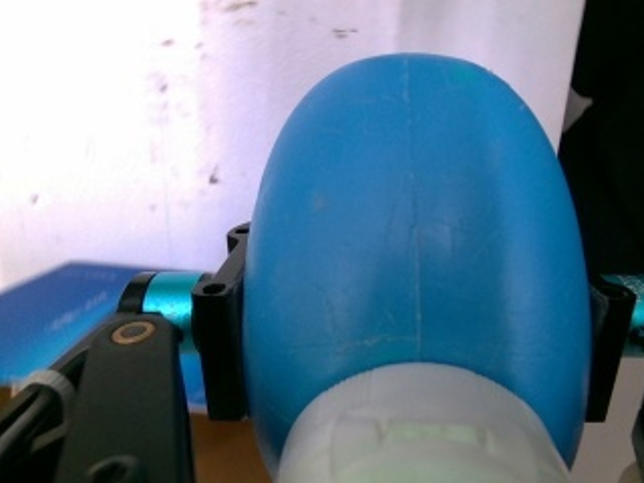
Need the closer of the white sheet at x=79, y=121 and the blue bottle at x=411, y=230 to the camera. Closer: the blue bottle
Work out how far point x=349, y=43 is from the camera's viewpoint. The depth is 30.8 centimeters.
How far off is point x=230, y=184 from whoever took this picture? Roughly 35.0 centimeters.
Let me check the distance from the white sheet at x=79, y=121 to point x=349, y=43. About 21.7 centimeters, straight-line.
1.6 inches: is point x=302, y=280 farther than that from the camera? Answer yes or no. yes
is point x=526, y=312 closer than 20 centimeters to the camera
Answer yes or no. yes
